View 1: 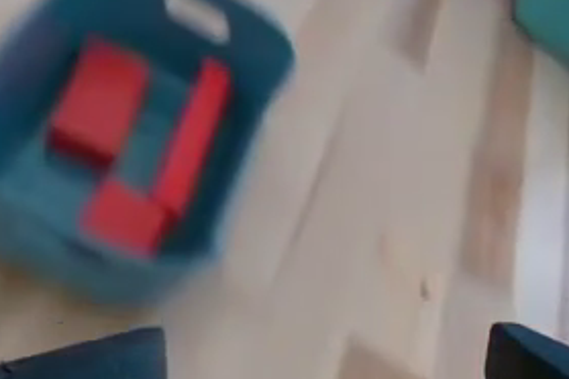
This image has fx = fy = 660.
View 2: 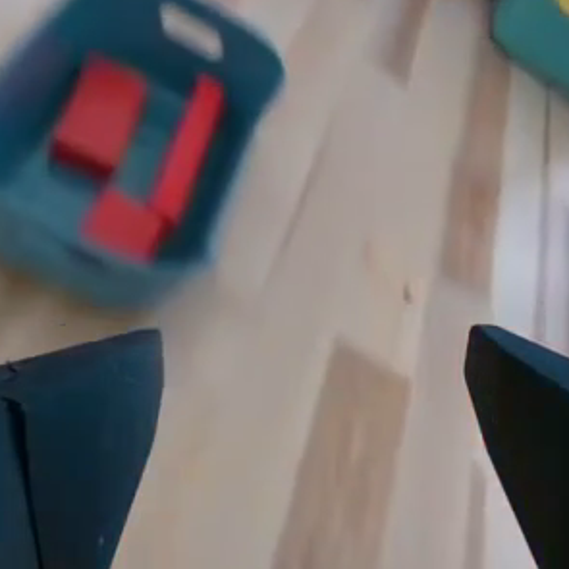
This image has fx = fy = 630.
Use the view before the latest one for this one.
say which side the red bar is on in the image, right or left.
Left.
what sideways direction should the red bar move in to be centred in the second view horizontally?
Right.
